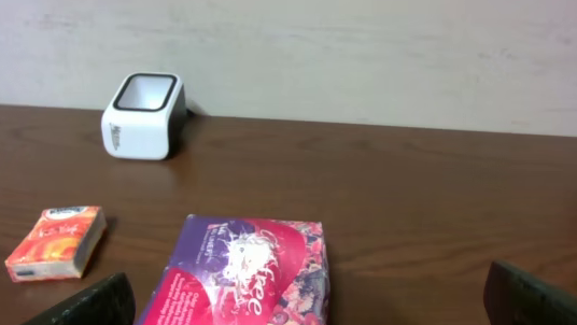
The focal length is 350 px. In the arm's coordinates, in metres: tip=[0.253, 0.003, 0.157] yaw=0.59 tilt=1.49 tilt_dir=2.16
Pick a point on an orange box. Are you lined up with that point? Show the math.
Orange box: at (50, 257)
Going straight down, the gripper lands: below the picture
Gap right in the picture: about -0.198 m
Gap up in the picture: about 0.143 m
Picture right, in the arm's axes = (cos(yaw), sin(yaw)) = (cos(0.59), sin(0.59)) = (0.831, 0.556)
Picture up, in the arm's axes = (-sin(yaw), cos(yaw)) = (-0.556, 0.831)
Move = gap right * picture right + gap up * picture up = -0.198 * (0.831, 0.556) + 0.143 * (-0.556, 0.831) = (-0.244, 0.009) m
Target = tip + move = (0.253, 0.003) + (-0.244, 0.009) = (0.009, 0.012) m
Length of the move = sqrt((-0.244)^2 + 0.009^2) = 0.244 m
Lined up (within 0.02 m)? 0.244 >= 0.02, so no
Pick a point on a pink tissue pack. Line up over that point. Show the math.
Pink tissue pack: at (236, 311)
Going straight down, the gripper lands: below the picture
Gap right in the picture: about -0.036 m
Gap up in the picture: about 0.079 m
Picture right, in the arm's axes = (cos(yaw), sin(yaw)) = (cos(0.59), sin(0.59)) = (0.831, 0.556)
Picture up, in the arm's axes = (-sin(yaw), cos(yaw)) = (-0.556, 0.831)
Move = gap right * picture right + gap up * picture up = -0.036 * (0.831, 0.556) + 0.079 * (-0.556, 0.831) = (-0.074, 0.046) m
Target = tip + move = (0.253, 0.003) + (-0.074, 0.046) = (0.179, 0.049) m
Length of the move = sqrt((-0.074)^2 + 0.046^2) = 0.087 m
Lined up to begin with (within 0.02 m)? 0.087 >= 0.02, so no
